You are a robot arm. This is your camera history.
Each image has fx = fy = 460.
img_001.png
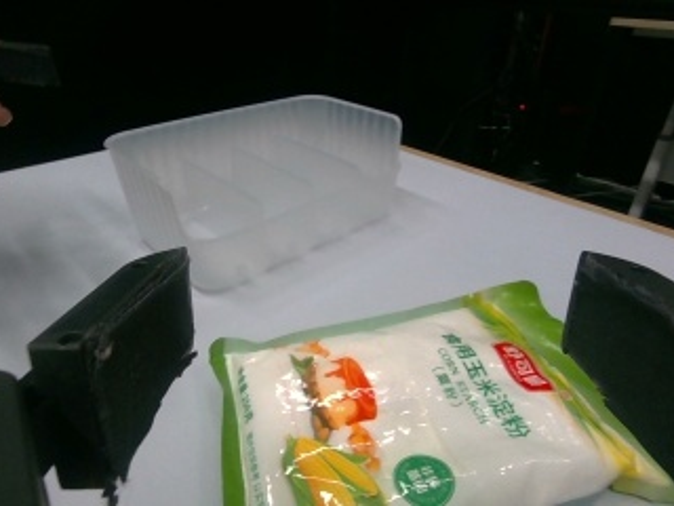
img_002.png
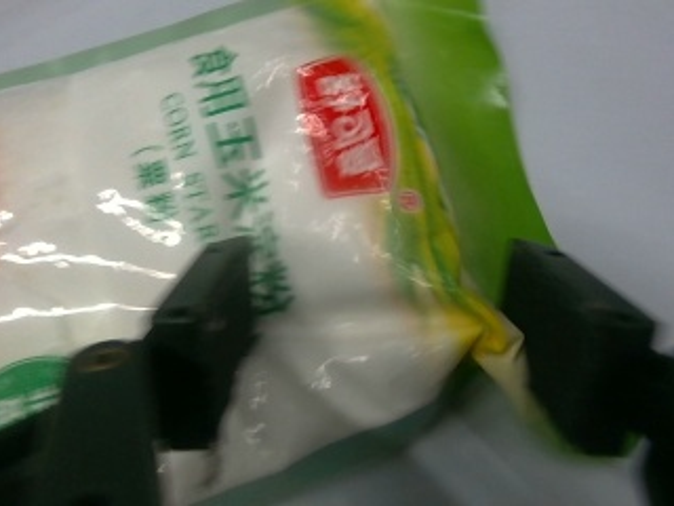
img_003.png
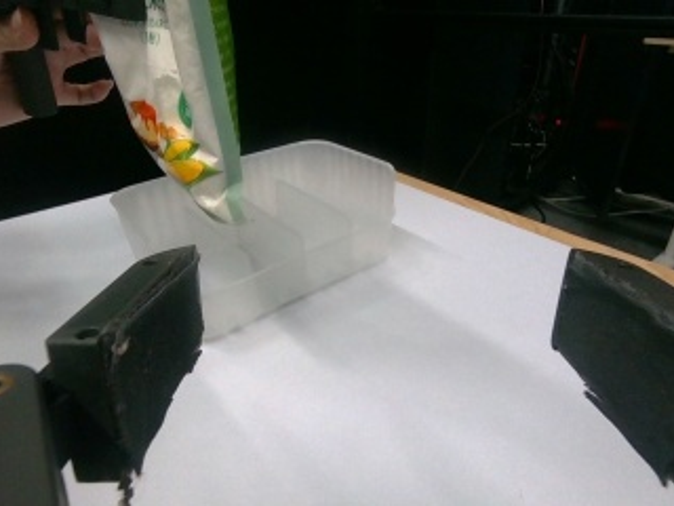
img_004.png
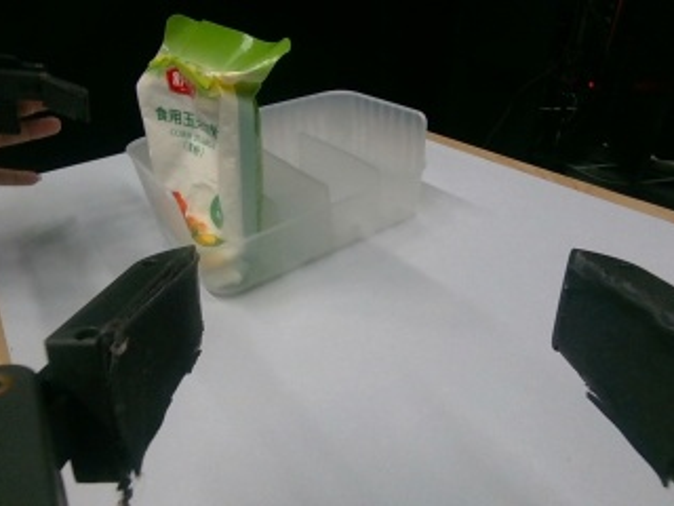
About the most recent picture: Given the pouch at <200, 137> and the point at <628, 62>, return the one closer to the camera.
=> the pouch at <200, 137>
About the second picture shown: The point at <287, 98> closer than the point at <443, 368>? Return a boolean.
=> false
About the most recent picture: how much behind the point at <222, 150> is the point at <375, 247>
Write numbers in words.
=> nine centimetres
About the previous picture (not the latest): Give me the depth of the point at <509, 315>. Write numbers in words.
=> thirty-nine centimetres
